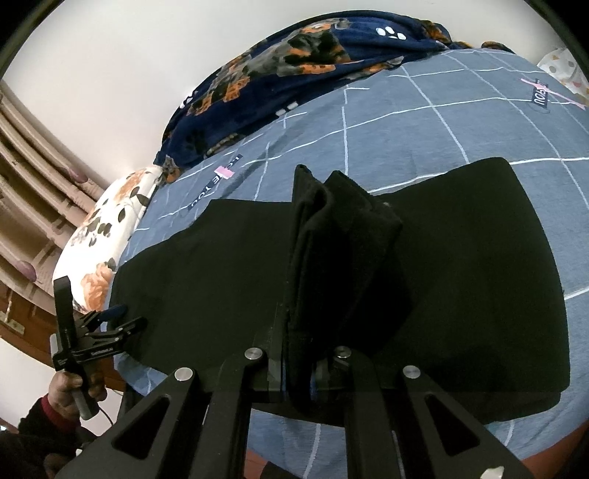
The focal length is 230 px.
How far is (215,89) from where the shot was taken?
423 millimetres

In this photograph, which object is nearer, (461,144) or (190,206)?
(461,144)

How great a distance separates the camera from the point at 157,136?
658 mm

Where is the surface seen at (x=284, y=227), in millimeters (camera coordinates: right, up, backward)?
(-8, 21, -211)

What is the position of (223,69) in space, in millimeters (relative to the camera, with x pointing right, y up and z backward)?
(-187, 485, -443)

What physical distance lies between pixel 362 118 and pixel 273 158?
0.144 metres

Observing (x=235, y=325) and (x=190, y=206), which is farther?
(x=190, y=206)

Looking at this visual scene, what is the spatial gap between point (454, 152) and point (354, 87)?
24.2cm

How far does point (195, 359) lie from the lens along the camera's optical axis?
190 millimetres

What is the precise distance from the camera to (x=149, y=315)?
0.270m

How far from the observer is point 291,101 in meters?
0.378

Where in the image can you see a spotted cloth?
[563,66]

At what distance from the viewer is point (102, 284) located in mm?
517

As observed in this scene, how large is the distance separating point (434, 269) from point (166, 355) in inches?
10.84

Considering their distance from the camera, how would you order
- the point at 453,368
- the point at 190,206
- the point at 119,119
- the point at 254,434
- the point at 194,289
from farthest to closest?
the point at 119,119, the point at 190,206, the point at 194,289, the point at 254,434, the point at 453,368

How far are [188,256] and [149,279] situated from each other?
0.335 ft

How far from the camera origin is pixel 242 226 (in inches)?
9.50

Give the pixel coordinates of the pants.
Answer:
(339,251)

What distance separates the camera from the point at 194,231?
296 mm
